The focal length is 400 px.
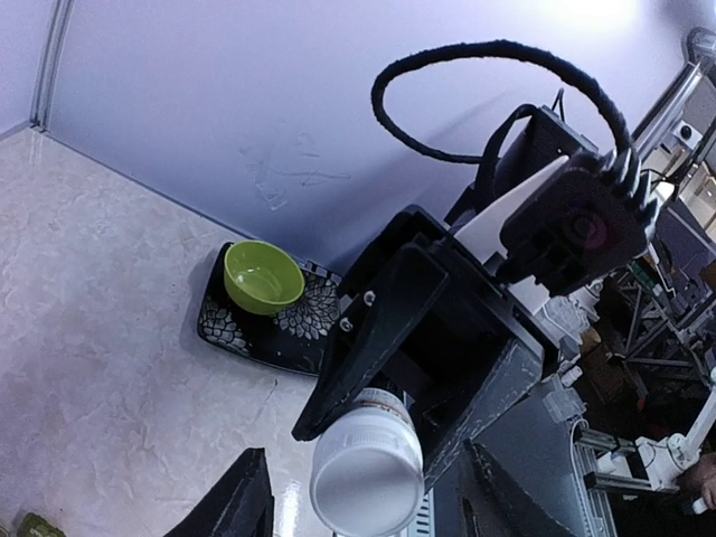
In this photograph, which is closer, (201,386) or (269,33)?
(201,386)

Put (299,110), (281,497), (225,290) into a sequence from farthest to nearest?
(299,110), (225,290), (281,497)

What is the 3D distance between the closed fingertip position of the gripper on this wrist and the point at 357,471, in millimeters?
6

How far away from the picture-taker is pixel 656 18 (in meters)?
0.439

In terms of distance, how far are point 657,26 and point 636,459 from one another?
928 mm

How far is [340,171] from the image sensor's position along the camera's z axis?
65.3 cm

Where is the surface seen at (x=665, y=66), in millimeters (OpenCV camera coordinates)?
(539, -357, 484)

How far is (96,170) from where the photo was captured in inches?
21.59

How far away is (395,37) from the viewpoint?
522 millimetres

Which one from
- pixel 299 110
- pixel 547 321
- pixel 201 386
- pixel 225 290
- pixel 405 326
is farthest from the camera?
pixel 547 321

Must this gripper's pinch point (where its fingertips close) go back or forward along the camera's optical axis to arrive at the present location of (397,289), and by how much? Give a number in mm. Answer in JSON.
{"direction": "forward", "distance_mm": 45}

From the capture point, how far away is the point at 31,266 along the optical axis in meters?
0.369

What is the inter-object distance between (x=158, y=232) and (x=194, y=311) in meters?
0.153

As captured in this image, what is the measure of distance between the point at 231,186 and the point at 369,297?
59.2 cm

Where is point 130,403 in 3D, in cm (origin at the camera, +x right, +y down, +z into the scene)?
(-23.3, 13.6, 34.0)

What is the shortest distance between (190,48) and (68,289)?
0.417 meters

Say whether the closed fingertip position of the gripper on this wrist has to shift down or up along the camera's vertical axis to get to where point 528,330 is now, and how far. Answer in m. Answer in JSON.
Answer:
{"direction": "up", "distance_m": 0.024}

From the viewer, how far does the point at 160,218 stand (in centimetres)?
55.7

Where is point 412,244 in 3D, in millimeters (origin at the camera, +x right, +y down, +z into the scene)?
(20, -9, 151)

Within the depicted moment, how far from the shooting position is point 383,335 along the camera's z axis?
0.129 metres

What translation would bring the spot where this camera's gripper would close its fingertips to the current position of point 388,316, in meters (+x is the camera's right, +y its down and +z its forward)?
(0.009, -0.035, 0.039)

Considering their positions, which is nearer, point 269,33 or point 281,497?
point 281,497

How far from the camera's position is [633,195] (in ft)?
0.296

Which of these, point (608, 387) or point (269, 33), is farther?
point (608, 387)

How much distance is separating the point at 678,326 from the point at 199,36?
3.555 meters

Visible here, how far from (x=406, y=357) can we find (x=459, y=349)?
2.7cm

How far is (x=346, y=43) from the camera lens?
1.738 feet
